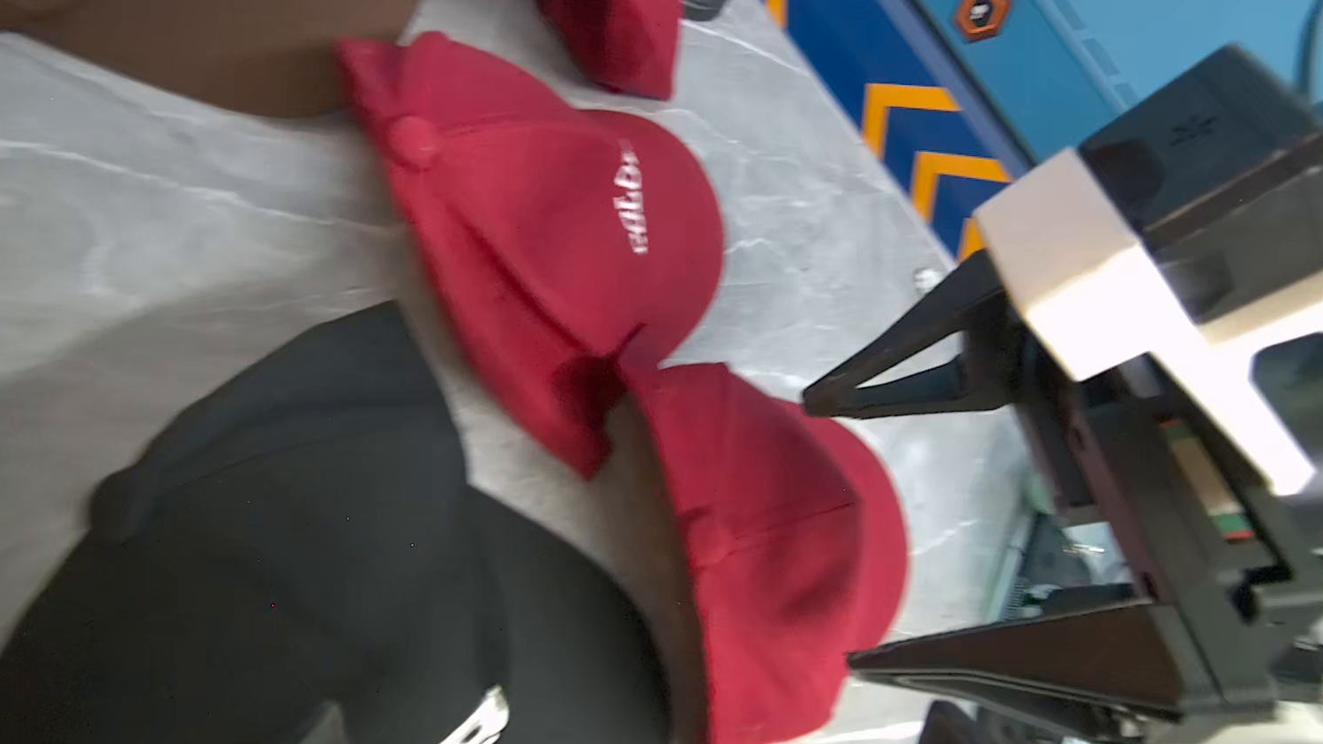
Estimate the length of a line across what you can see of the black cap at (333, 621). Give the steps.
True span ≈ 20.9 cm
Edges: (22, 619), (641, 623)
Apparent span = √((641 - 22)² + (623 - 619)²) = 619 px
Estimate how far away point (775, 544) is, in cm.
21.6
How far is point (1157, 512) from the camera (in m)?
0.145
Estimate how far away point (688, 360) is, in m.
0.361
